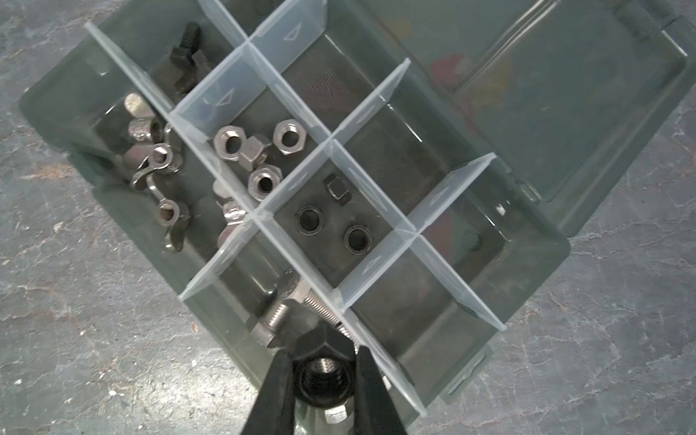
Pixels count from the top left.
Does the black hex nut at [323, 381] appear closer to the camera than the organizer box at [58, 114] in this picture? Yes
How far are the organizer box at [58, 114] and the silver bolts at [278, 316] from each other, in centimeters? 19.6 cm
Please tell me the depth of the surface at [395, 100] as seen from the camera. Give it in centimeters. 21.3 cm
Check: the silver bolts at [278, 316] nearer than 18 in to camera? Yes
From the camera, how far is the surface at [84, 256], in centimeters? 19.8 cm
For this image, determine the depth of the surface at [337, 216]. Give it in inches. 8.5 in
